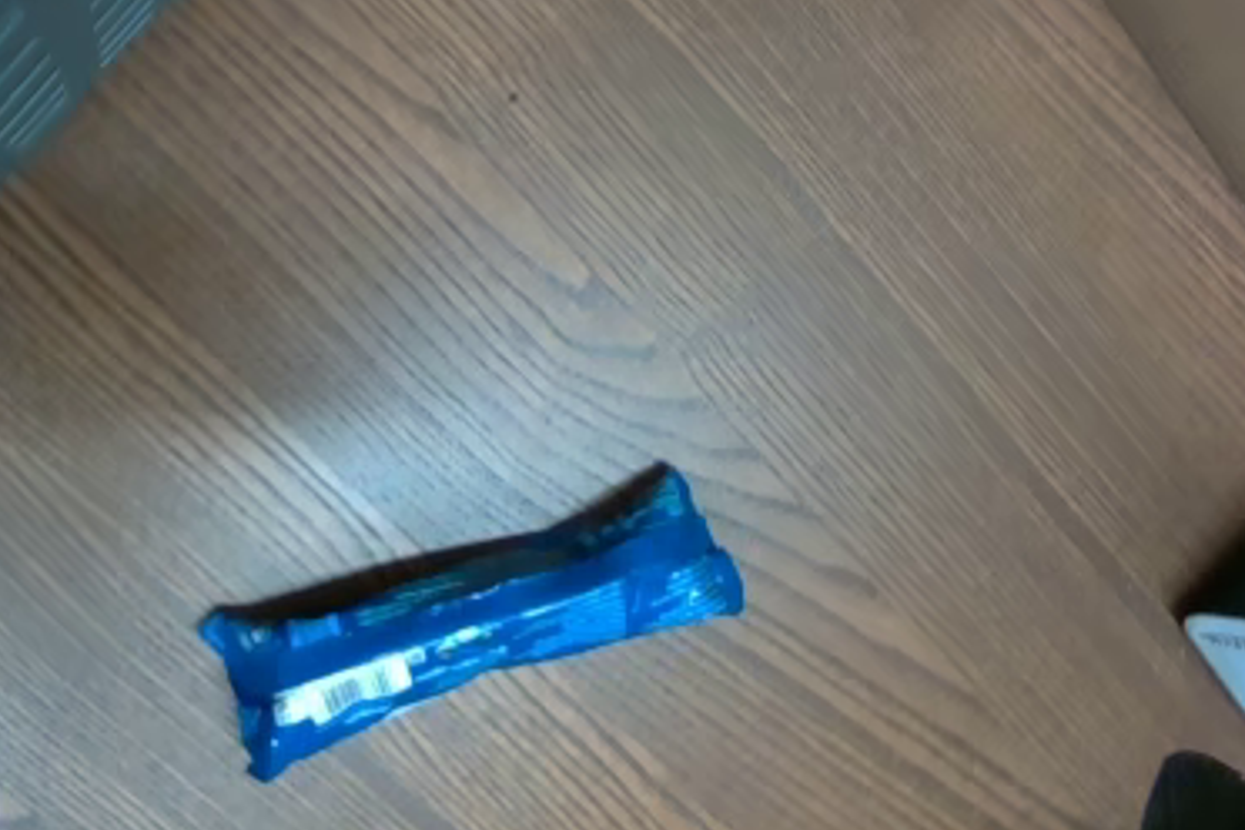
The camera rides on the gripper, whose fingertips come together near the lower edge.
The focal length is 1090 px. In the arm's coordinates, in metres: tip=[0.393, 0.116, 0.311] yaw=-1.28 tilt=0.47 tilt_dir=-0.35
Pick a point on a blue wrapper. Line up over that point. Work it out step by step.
Blue wrapper: pixel (580, 587)
Where the gripper would land: (291, 449)
Gap right in the image ≈ 0.101 m
Gap up in the image ≈ -0.049 m
Image right, in the arm's axes = (cos(yaw), sin(yaw)) = (cos(-1.28), sin(-1.28)) = (0.287, -0.958)
Image up, in the arm's axes = (-sin(yaw), cos(yaw)) = (0.958, 0.287)
Move = gap right × image right + gap up × image up = 0.101 × (0.287, -0.958) + (-0.049) × (0.958, 0.287) = (-0.018, -0.111) m
New position = tip + move = (0.393, 0.116) + (-0.018, -0.111) = (0.375, 0.005) m
Distance to move = √((-0.018)² + (-0.111)²) = 0.112 m
Lined up to begin with (within 0.02 m)? 0.112 ≥ 0.02, so no
